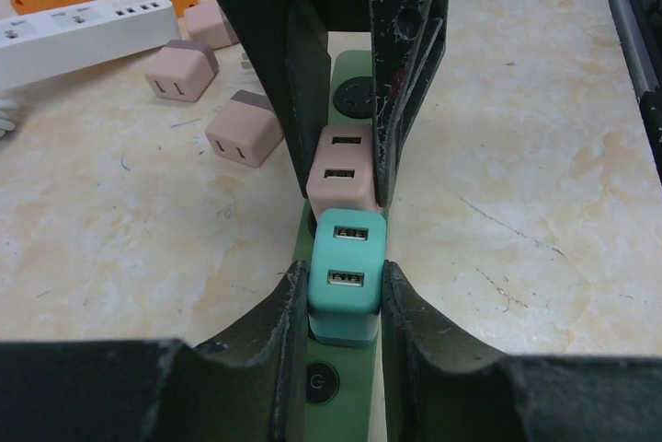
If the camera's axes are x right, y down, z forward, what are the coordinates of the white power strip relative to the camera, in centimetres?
(-22.7, -14.9, 31.1)
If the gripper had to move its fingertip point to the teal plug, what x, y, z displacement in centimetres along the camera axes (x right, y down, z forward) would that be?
(0.0, -0.2, -1.2)
